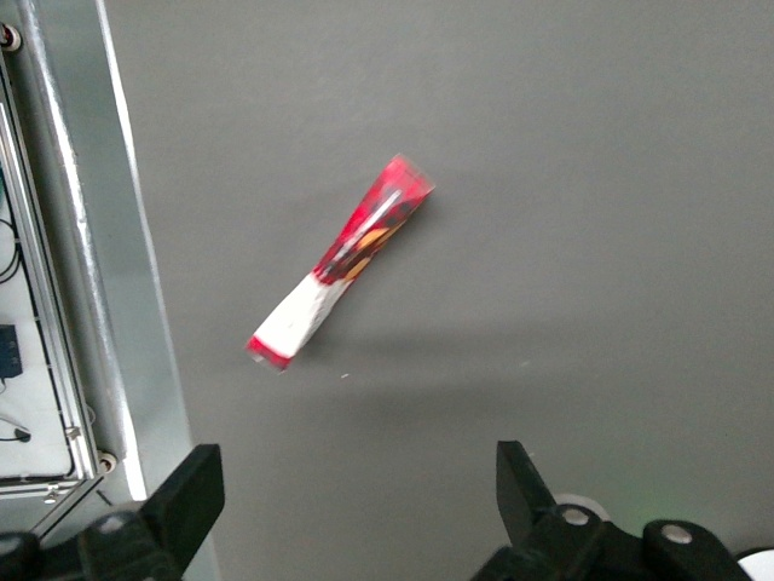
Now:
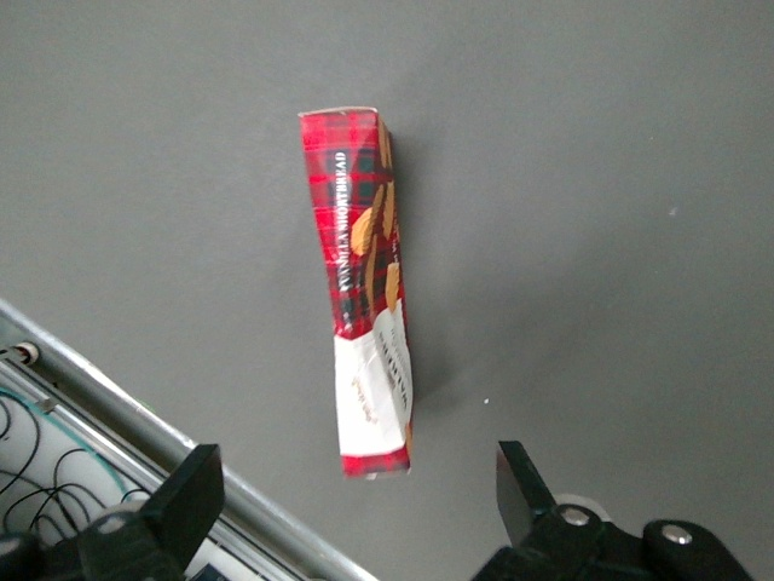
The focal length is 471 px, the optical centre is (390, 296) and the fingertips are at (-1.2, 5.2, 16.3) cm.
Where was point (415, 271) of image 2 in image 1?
[373, 273]
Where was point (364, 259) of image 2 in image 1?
[359, 250]
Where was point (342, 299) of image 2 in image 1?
[333, 260]
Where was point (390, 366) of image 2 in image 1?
[320, 311]
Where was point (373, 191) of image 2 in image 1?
[394, 224]
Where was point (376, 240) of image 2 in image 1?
[372, 244]
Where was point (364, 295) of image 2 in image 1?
[342, 266]
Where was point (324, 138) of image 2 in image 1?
[395, 178]
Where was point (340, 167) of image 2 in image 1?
[390, 199]
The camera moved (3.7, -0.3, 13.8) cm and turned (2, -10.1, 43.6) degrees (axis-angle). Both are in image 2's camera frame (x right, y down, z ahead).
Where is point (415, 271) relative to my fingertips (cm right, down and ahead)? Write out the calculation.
Match in image 1: (373, 273)
Lens distortion: small
With the camera's turn undone = (373, 273) rotated by (-2, 10.1, -43.6) degrees = (443, 276)
Parallax in x = 443 − 415 = 28 px
Pixels from centre = 443 − 390 = 53 px
Depth = (focal length × move right − pixels from centre × move ahead) ÷ parallax = (471 × 3.7 − 53 × 13.8) ÷ 28 = (1742.7 − 731.4) ÷ 28 = 1011.3 ÷ 28 = 36.1 cm
Right of the camera = (x − centre x) × depth ÷ focal length = (415 − 390) × 36.1 ÷ 471 = 1.9 cm
Down from the camera = (y − centre y) × depth ÷ focal length = (271 − 296) × 36.1 ÷ 471 = -1.9 cm
Offset = (right, down, depth) − fingertips = (1.9, -1.9, 36.1) − (-1.2, 5.2, 16.3) = (3.1, -7.1, 19.8) cm
Between the fingers? no
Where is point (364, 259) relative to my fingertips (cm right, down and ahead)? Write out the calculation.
Match in image 1: (359, 250)
Lens distortion: small
With the camera's turn undone = (359, 250) rotated by (-2, 10.1, -43.6) degrees = (417, 269)
Parallax in x = 417 − 364 = 53 px
Pixels from centre = 417 − 390 = 27 px
Depth = (focal length × move right − pixels from centre × move ahead) ÷ parallax = (471 × 3.7 − 27 × 13.8) ÷ 53 = (1742.7 − 372.6) ÷ 53 = 1370.1 ÷ 53 = 25.9 cm
Right of the camera = (x − centre x) × depth ÷ focal length = (364 − 390) × 25.9 ÷ 471 = -1.4 cm
Down from the camera = (y − centre y) × depth ÷ focal length = (259 − 296) × 25.9 ÷ 471 = -2.0 cm
Offset = (right, down, depth) − fingertips = (-1.4, -2.0, 25.9) − (-1.2, 5.2, 16.3) = (-0.2, -7.2, 9.6) cm
Between the fingers? no
